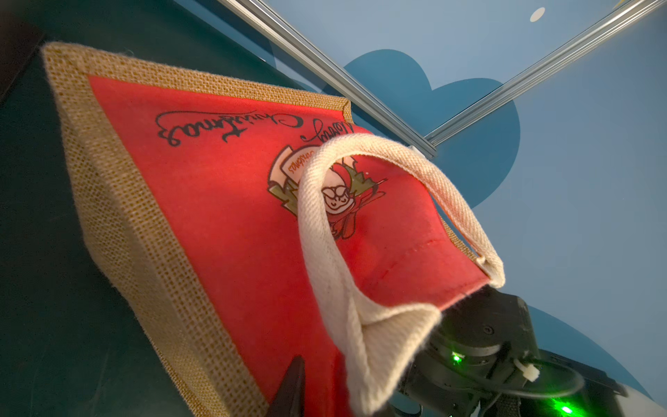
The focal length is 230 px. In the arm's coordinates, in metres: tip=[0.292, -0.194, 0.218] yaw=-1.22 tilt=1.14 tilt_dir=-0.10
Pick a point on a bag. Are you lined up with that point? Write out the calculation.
Bag: pixel (191, 149)
Going straight down, the gripper lands at: (186, 345)
Offset right in the picture ≈ -0.061 m, ignoring height (the point only appears right of the landing spot because of the viewpoint)
Offset up in the picture ≈ 0.096 m
Picture right, in the arm's axes = (cos(yaw), sin(yaw)) = (cos(-1.22), sin(-1.22)) = (0.344, -0.939)
Picture up, in the arm's axes = (-sin(yaw), cos(yaw)) = (0.939, 0.344)
Move = offset right * picture right + offset up * picture up = -0.061 * (0.344, -0.939) + 0.096 * (0.939, 0.344) = (0.069, 0.090) m
Goal = tip + move = (0.292, -0.194) + (0.069, 0.090) = (0.361, -0.104) m
Length of the move = sqrt(0.069^2 + 0.090^2) = 0.113 m
Lined up (within 0.02 m)? 0.113 >= 0.02, so no
